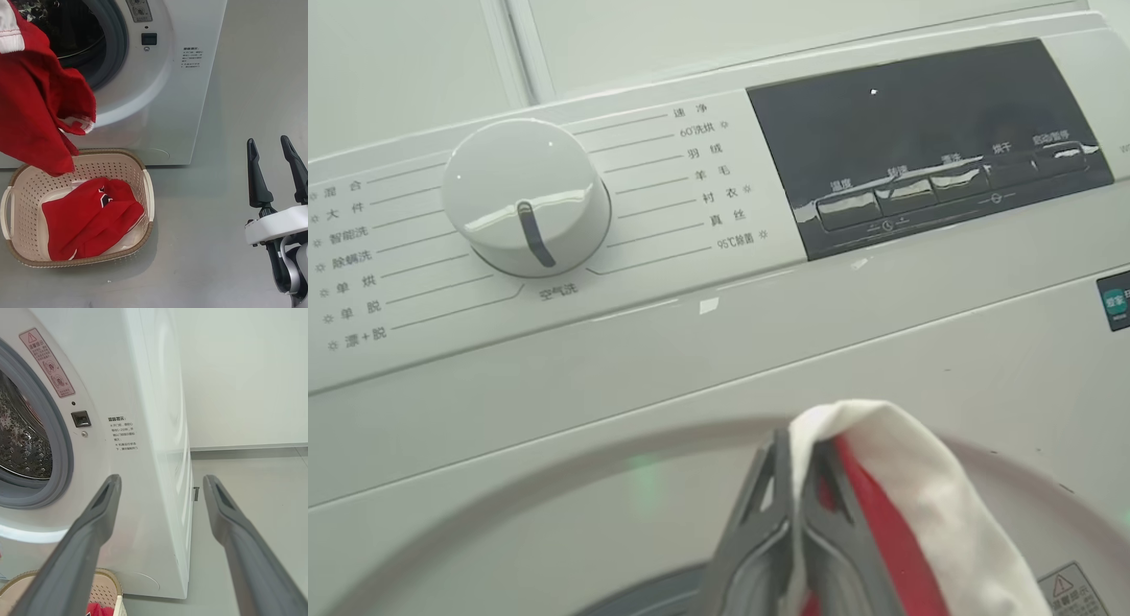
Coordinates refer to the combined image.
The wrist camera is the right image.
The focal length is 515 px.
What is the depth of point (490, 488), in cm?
16.9
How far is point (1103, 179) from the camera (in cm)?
20.6
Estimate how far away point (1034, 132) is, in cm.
20.7
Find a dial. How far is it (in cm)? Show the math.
Position in the image: (526, 198)
Edges: (477, 131), (576, 267)
Size in the image = √((576 - 477)² + (267 - 131)²) = 168 px
True size ≈ 5.7 cm
Distance from the camera = focal length × true size / size in the image = 515 × 5.7 / 168 = 17.5 cm
